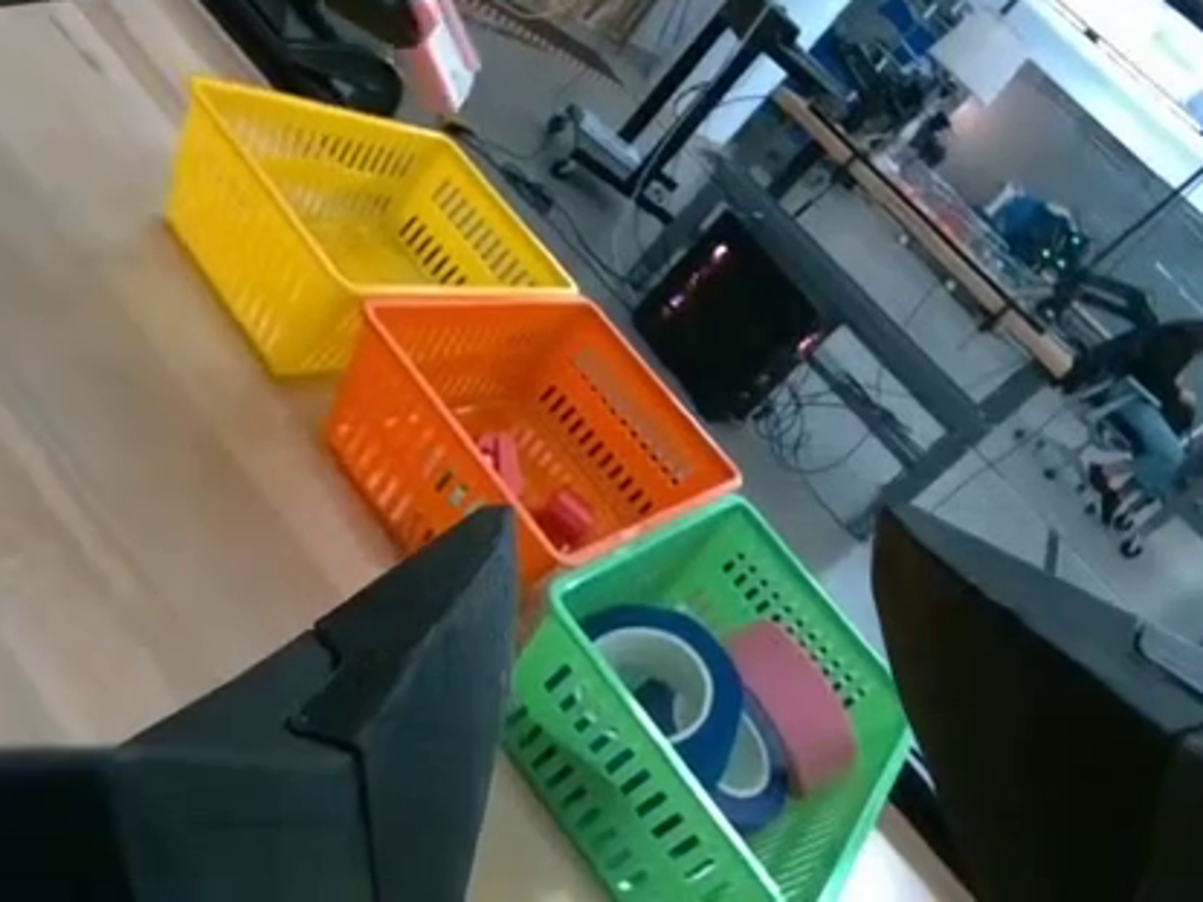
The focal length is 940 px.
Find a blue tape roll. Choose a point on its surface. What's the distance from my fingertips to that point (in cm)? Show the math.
Where the fingertips would meet: at (714, 541), depth ≈ 10.9 cm
Blue tape roll: at (656, 645), depth ≈ 30.8 cm
Ahead = object depth − fingertip depth = 30.8 − 10.9 = 19.9 cm
Right of the fingertips ≈ 0.0 cm
Down from the fingertips ≈ 6.8 cm
Distance = √(ahead² + right² + down²) = √(19.9² + 0.0² + 6.8²) = 21.0 cm
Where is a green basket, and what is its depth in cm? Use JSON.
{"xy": [714, 569], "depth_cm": 39.4}
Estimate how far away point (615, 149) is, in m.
3.270
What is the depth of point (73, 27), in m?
0.422
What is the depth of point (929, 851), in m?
0.408
